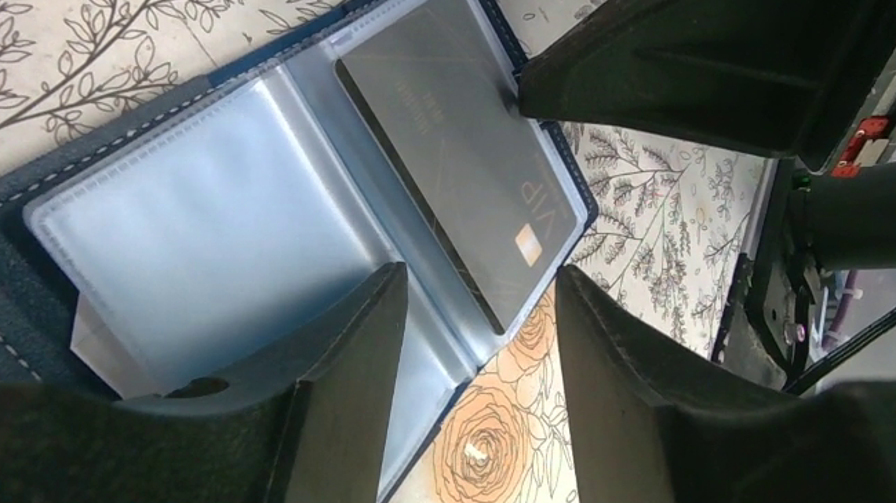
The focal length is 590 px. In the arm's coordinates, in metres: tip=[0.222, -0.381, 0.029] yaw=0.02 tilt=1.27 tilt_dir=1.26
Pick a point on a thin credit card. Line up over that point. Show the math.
Thin credit card: at (423, 76)
Where the gripper would land: (455, 276)
Offset right in the image ≈ -0.016 m
Offset up in the image ≈ 0.051 m
Image right, in the arm's axes = (cos(yaw), sin(yaw)) = (cos(0.02), sin(0.02)) = (1.000, 0.020)
Image up, in the arm's axes = (-sin(yaw), cos(yaw)) = (-0.020, 1.000)
Move = offset right · image right + offset up · image up = -0.016 · (1.000, 0.020) + 0.051 · (-0.020, 1.000) = (-0.017, 0.051) m
Goal = tip + move = (0.222, -0.381) + (-0.017, 0.051) = (0.205, -0.330) m
Distance to move = √((-0.017)² + 0.051²) = 0.054 m
Lined up already (within 0.02 m)? 0.054 ≥ 0.02, so no
